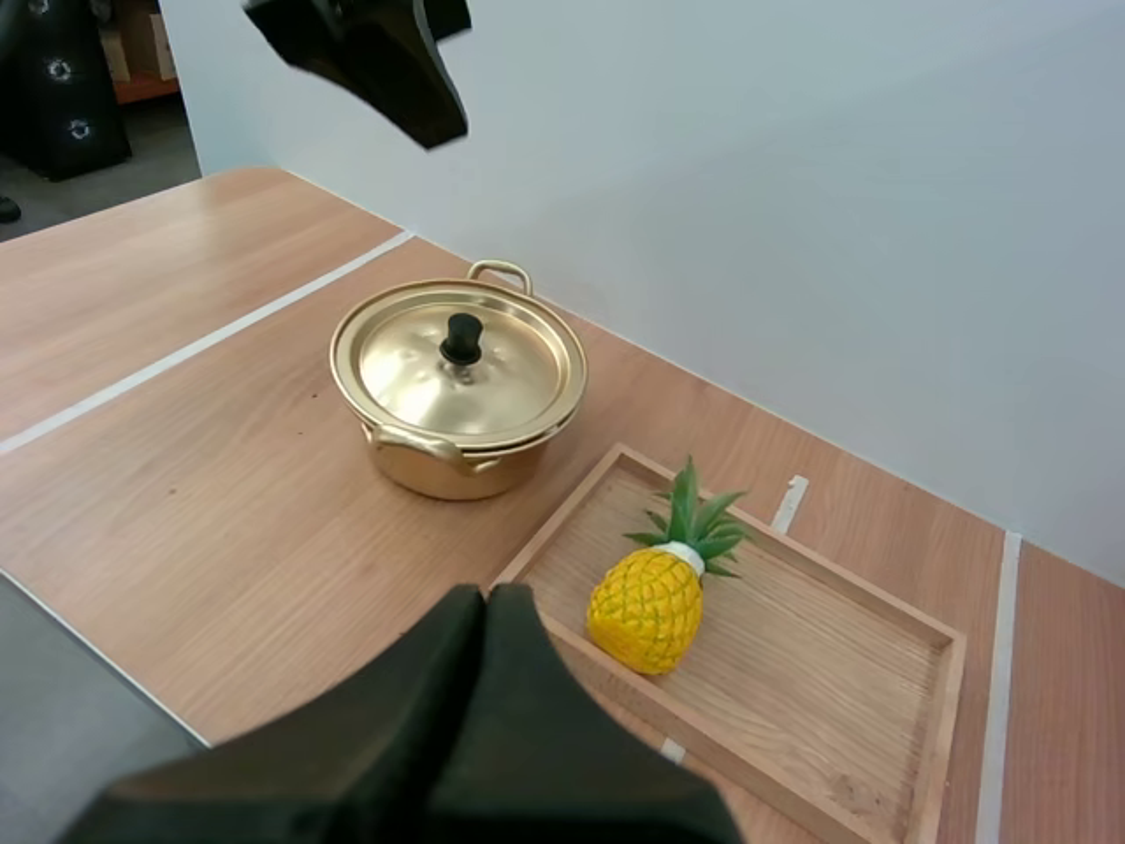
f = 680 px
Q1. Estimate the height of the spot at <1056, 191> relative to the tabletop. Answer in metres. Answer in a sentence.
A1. It's 0.24 m up.

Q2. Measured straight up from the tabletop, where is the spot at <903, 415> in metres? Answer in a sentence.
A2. It's 0.05 m up.

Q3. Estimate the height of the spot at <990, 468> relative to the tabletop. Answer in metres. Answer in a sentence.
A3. Its height is 0.05 m.

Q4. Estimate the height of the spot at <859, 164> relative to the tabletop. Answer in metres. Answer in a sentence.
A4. Its height is 0.22 m.

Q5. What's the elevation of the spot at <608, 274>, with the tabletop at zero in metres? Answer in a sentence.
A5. Its height is 0.05 m.

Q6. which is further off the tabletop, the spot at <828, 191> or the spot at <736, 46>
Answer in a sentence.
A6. It's the spot at <736, 46>.

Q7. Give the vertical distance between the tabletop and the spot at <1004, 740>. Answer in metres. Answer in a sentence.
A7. Its height is 0.00 m.

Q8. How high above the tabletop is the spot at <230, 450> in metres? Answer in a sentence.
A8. Its height is 0.00 m.

